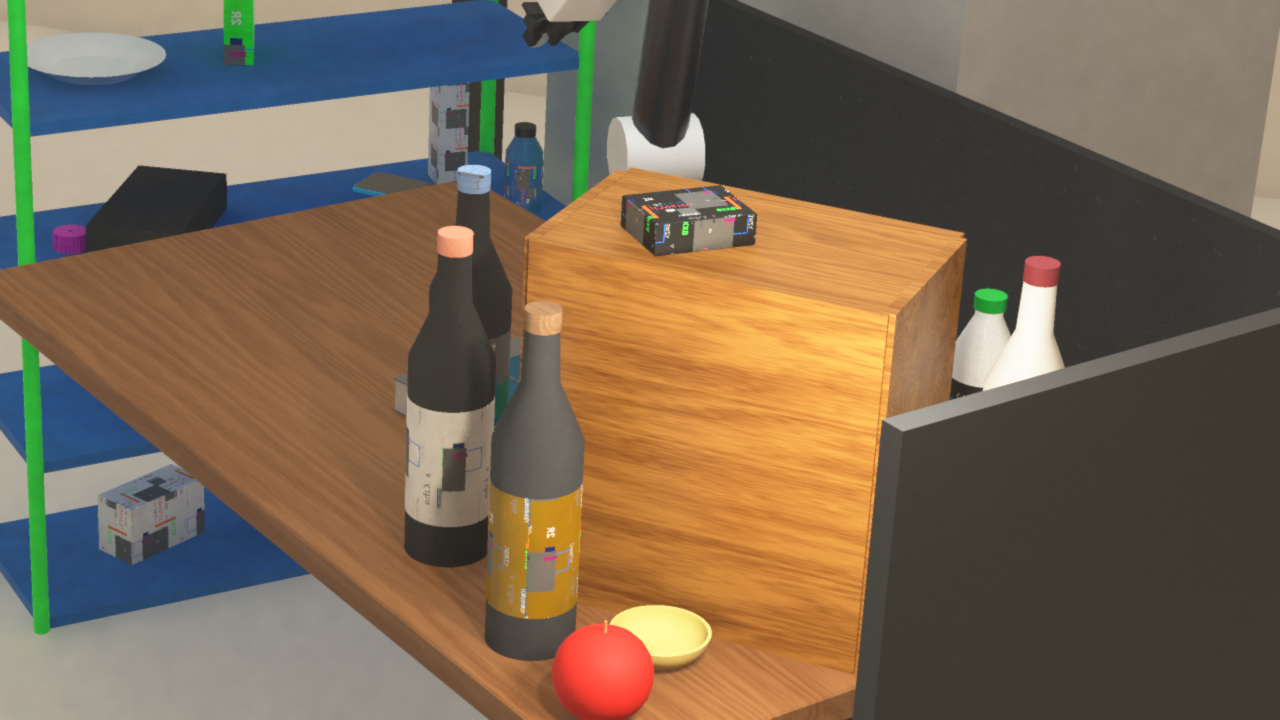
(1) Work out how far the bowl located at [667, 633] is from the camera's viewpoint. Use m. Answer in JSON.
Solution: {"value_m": 2.31}
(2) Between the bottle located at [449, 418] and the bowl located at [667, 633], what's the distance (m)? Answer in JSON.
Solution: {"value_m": 0.26}
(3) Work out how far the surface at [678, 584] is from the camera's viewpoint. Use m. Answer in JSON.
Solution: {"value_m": 2.31}
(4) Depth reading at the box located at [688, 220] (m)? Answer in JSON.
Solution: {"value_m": 2.23}
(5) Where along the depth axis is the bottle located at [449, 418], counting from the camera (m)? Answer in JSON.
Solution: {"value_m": 2.35}
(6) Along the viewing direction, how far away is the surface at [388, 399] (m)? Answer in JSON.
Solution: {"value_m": 2.72}
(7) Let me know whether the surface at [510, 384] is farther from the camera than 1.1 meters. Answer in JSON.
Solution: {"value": true}
